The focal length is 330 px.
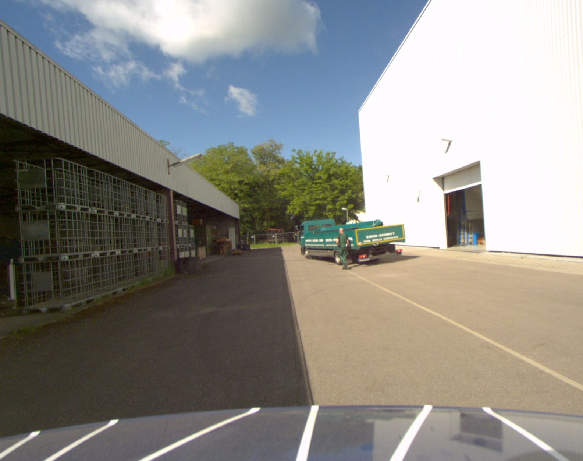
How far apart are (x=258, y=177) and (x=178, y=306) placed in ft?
145

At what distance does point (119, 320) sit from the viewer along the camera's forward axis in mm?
7535

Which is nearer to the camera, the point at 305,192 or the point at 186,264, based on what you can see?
the point at 186,264

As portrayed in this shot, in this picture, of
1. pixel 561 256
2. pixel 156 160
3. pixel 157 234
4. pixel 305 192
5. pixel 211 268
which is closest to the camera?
pixel 561 256

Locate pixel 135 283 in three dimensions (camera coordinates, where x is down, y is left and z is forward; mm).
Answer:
(1937, 5623, 12620)

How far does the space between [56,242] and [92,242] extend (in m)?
1.21

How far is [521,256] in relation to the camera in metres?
12.8

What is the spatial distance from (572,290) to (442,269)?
5.07 m

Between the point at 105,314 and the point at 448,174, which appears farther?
the point at 448,174

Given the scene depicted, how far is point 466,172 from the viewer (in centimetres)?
1754

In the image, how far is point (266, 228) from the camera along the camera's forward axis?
6473cm

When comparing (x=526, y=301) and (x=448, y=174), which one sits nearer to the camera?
(x=526, y=301)

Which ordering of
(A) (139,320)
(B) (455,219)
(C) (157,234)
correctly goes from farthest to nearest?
1. (B) (455,219)
2. (C) (157,234)
3. (A) (139,320)

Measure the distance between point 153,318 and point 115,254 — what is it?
137 inches

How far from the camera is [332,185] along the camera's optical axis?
5381cm

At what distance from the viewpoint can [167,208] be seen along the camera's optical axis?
15667 mm

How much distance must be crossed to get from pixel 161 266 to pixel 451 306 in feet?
40.8

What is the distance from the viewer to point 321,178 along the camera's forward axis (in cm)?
5598

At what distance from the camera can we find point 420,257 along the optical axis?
16.9 metres

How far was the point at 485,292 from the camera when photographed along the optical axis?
7.71 metres

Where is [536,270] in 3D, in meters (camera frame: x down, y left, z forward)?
(1.23, -7.64, 9.84)

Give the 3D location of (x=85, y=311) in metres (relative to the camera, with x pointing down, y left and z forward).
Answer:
(1.94, 4.90, 8.36)

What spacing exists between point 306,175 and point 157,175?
136 feet
